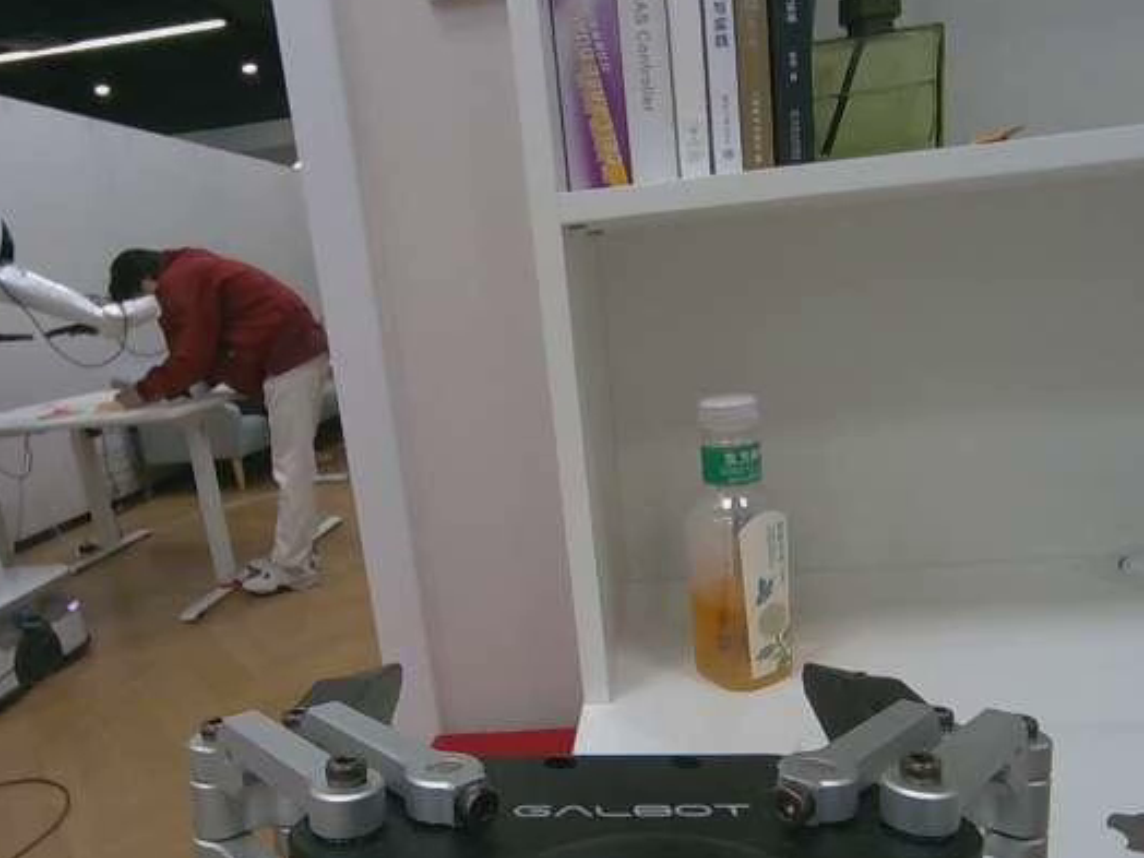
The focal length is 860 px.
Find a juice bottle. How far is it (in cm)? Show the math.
Pixel: (739, 535)
Edge pixels: (729, 395), (747, 689)
Size in pixels = √((747 - 729)² + (689 - 395)²) = 295 px
Real size ≈ 20.5 cm
Depth = focal length · real size / size in pixels = 860 · 20.5 / 295 = 59.8 cm
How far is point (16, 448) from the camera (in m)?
4.06
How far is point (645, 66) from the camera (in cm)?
55.0
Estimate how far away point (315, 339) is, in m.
3.02
